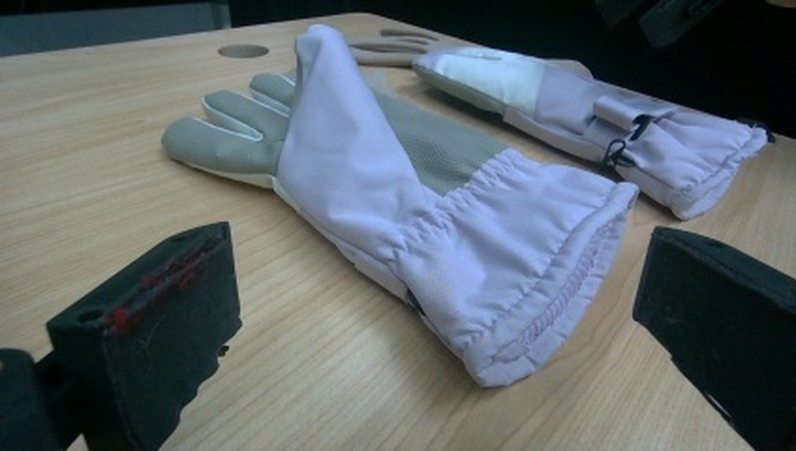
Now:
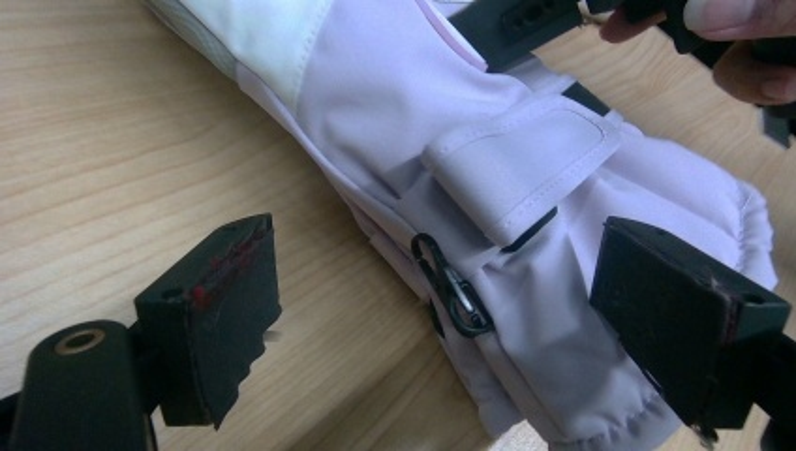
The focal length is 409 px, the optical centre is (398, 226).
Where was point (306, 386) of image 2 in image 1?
[399, 379]
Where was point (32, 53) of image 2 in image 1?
[158, 199]
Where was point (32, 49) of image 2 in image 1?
[158, 197]
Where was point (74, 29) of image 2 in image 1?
[181, 179]
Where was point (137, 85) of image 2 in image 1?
[228, 203]
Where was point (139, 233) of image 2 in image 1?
[249, 294]
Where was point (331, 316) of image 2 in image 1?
[406, 327]
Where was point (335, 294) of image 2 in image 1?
[405, 311]
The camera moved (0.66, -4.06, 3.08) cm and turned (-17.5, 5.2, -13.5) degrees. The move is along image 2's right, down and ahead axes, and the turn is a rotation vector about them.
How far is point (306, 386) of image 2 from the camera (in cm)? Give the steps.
Same point in image 1: (399, 379)
Lens distortion: small
With the camera's turn undone = (399, 379) rotated by (17.5, -5.2, 13.5) degrees = (343, 241)
Parallax in y = 241 − 386 = -145 px
Pixels from centre = 241 − 226 = 15 px
Depth = (focal length × move down − pixels from centre × move ahead) ÷ parallax = (409 × (-4.06) − 15 × 3.08) ÷ (-145) = (-1660.54 − 46.2) ÷ (-145) = -1706.74 ÷ (-145) = 11.8 cm
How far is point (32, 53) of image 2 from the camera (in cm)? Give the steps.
Same point in image 1: (158, 199)
Lens distortion: small
With the camera's turn undone = (158, 199) rotated by (17.5, -5.2, 13.5) degrees = (110, -10)
Parallax in x = 110 − 32 = 78 px
Pixels from centre = 110 − 398 = -288 px
Depth = (focal length × move right − pixels from centre × move ahead) ÷ parallax = (409 × 0.66 − (-288) × 3.08) ÷ 78 = (269.94 − (-887.04)) ÷ 78 = 1156.98 ÷ 78 = 14.8 cm
